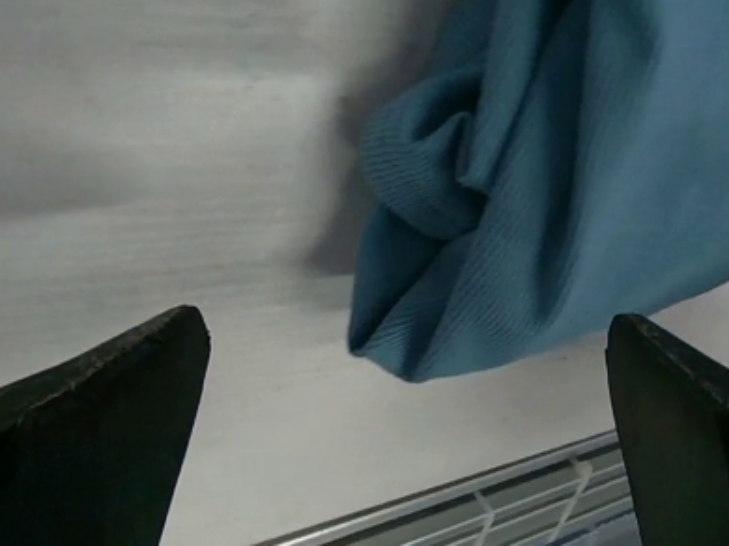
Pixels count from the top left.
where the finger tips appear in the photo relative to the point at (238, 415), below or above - above
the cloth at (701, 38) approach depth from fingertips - 5.1 cm
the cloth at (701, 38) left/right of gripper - right
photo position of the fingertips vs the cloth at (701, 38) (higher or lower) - lower
